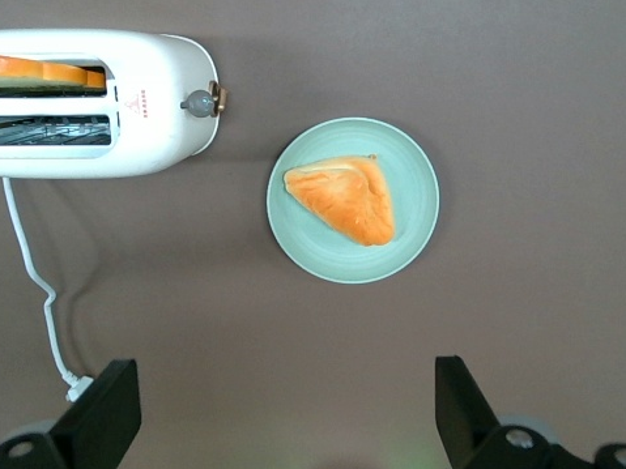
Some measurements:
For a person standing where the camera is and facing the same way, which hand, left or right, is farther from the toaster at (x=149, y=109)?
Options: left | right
right
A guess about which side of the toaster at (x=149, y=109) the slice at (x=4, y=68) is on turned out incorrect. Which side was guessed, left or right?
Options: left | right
right
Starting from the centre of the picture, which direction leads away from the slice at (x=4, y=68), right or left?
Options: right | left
right
